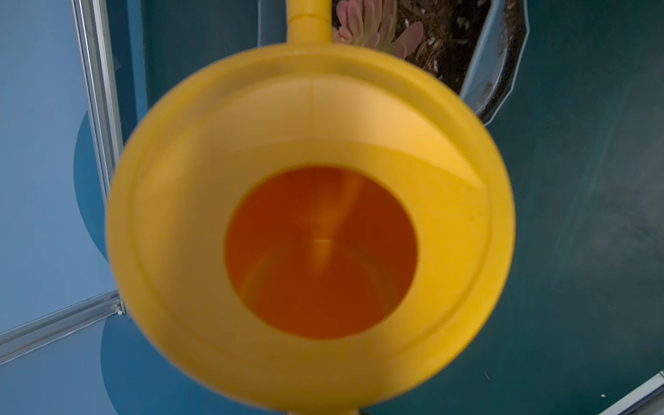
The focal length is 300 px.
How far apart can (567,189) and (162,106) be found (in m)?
0.273

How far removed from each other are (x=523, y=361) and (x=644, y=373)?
0.275 ft

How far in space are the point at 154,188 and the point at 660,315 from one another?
1.085 feet

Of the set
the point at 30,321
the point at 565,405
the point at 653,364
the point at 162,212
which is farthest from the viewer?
the point at 30,321

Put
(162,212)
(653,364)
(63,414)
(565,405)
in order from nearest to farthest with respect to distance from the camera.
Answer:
(162,212), (653,364), (565,405), (63,414)

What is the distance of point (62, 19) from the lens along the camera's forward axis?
417 millimetres

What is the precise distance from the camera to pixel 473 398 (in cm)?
30.8

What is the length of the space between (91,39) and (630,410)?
2.308 ft

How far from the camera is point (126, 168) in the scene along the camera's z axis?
6.6cm

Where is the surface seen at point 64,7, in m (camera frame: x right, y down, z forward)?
(-0.337, -0.233, 0.415)

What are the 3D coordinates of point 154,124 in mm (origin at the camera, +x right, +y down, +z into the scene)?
(-39, -17, 69)

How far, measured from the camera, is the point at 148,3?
460 mm

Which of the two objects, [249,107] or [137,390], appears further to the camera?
[137,390]

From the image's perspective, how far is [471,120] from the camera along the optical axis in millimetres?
74

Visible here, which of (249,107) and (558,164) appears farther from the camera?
(558,164)

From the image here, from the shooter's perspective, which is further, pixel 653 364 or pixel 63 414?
pixel 63 414

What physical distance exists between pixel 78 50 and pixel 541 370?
2.160 ft

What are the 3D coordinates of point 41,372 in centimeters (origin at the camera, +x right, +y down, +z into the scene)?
(-48.9, 25.7, 46.3)

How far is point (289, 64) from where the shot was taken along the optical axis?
7.6 cm

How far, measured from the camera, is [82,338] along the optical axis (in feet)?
1.730

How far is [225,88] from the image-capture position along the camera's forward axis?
0.074m

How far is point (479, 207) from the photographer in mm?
68

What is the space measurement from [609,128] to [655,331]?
149 millimetres
